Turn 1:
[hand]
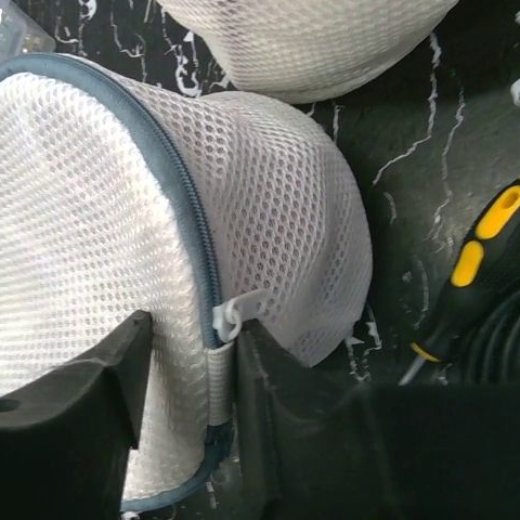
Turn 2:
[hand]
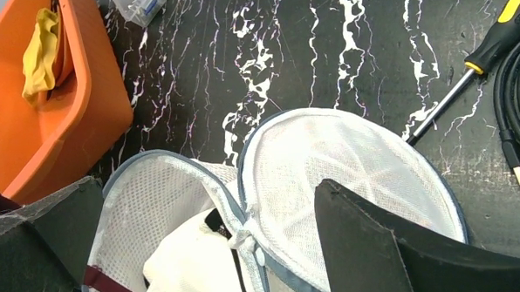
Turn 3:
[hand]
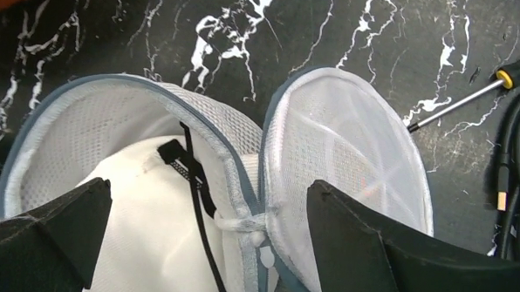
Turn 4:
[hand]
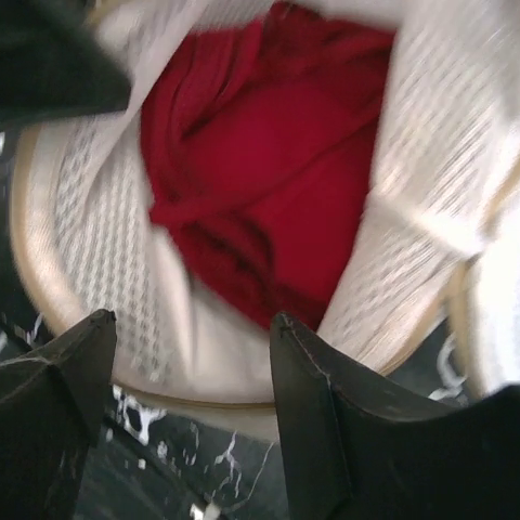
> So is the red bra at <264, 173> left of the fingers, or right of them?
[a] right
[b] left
[a]
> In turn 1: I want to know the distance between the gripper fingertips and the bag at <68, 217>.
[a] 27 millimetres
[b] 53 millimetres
[b]
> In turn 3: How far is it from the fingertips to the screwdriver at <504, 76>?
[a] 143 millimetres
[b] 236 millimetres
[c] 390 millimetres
[b]
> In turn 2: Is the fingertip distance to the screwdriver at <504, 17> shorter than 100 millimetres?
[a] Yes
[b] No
[b]
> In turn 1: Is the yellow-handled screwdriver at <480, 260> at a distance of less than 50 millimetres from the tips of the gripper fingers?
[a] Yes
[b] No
[b]
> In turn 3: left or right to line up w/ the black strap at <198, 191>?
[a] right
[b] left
[b]
